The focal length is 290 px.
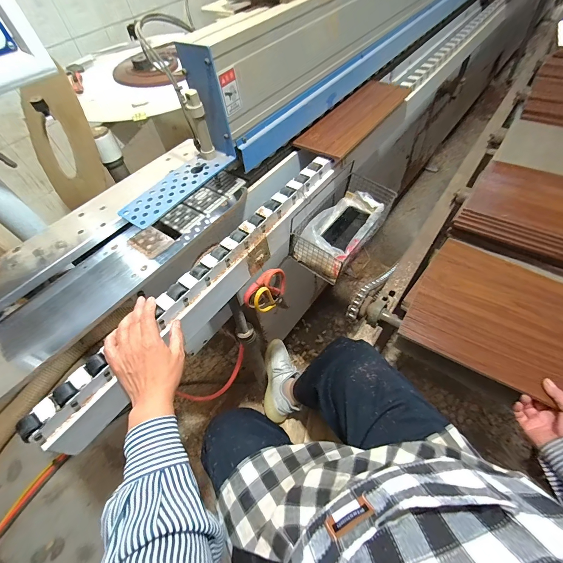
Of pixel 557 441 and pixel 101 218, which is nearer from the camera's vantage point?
pixel 557 441

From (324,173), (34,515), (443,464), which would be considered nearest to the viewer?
(443,464)

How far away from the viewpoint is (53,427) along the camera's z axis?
390 mm

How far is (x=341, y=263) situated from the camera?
60.7cm

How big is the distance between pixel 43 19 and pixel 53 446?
7.338ft

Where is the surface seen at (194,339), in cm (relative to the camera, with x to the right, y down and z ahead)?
(-21.8, 14.3, 72.9)

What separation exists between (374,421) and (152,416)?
355 millimetres

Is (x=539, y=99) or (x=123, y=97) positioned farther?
(x=539, y=99)

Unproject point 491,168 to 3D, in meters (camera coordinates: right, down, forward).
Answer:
(0.589, -0.318, 0.825)

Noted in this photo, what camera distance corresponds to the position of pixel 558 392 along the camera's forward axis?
1.593 feet

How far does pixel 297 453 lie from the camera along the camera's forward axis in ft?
1.688

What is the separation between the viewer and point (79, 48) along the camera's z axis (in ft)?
5.605

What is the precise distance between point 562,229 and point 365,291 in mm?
453

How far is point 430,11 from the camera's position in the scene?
3.430 feet

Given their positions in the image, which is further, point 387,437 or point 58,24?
point 58,24

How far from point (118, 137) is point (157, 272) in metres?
0.713

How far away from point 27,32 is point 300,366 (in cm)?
125.3

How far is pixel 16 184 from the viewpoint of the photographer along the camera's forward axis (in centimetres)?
173.8

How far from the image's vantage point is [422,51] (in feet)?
3.470

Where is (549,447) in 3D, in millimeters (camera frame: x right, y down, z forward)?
(419, 260, 458)

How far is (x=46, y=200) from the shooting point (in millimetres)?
1893

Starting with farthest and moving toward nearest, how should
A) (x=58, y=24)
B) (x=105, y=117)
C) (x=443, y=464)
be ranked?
(x=58, y=24)
(x=105, y=117)
(x=443, y=464)

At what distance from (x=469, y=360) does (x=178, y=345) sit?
0.521 metres
